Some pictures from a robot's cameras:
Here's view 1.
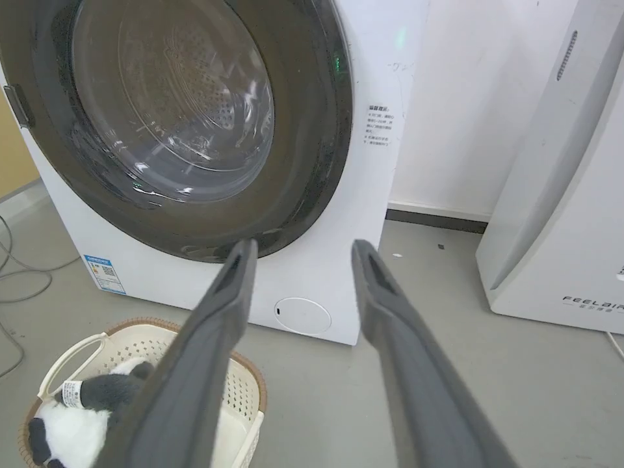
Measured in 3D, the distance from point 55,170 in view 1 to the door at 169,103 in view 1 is 0.26 m.
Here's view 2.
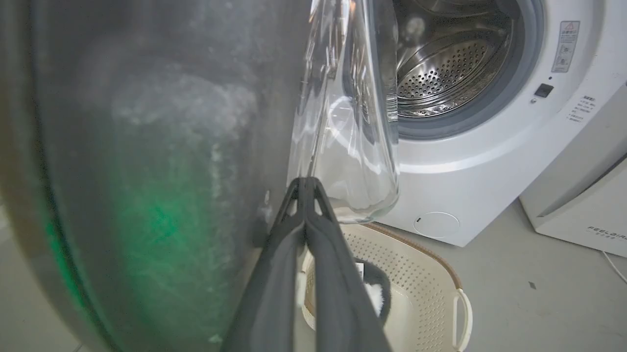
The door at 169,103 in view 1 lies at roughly 0.46 m from the camera.
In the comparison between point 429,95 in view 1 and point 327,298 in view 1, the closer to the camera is point 327,298 in view 1.
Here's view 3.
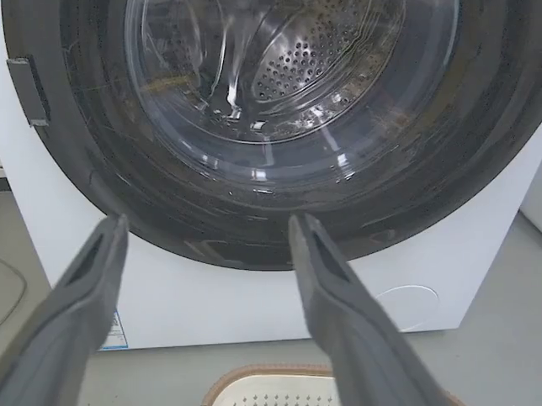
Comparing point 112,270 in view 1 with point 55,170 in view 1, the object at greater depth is point 112,270 in view 1.
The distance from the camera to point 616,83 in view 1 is 0.43 m.
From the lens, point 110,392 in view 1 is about 0.38 m away.
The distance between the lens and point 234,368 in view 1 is 0.49 m.
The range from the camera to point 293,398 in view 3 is 0.51 m.
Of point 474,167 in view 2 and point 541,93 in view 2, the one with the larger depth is point 474,167 in view 2.
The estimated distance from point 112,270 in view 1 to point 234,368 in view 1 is 0.38 m.
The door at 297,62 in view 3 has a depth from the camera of 0.45 m.
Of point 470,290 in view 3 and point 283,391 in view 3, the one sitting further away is point 470,290 in view 3.
